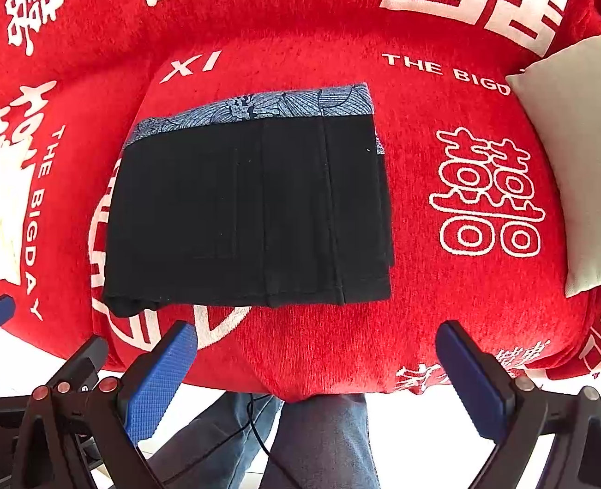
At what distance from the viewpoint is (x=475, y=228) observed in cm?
29.0

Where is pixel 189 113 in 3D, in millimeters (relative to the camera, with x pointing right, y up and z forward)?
(-117, 135, 257)

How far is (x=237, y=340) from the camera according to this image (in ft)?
0.98

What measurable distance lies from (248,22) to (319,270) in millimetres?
411

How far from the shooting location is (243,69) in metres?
0.36

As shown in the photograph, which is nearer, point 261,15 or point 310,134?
point 310,134

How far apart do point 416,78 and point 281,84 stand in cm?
19.8

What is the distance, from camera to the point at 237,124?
0.25 m

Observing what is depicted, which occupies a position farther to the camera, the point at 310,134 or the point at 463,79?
the point at 463,79

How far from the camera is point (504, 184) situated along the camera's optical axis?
0.30 metres

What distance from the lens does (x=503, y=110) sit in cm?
32.5

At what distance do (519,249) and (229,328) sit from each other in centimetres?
36.8

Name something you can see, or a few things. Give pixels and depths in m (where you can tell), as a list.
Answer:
- red sofa seat (415, 333): 0.290 m
- thin black cable (260, 440)
- blue patterned fabric strip (258, 107): 0.248 m

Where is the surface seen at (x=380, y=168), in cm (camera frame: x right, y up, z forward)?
(7.2, 6.9, 24.6)

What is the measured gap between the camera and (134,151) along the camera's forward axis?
26.4 cm

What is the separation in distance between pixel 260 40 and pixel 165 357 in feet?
1.54

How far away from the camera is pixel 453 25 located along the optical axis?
0.32m
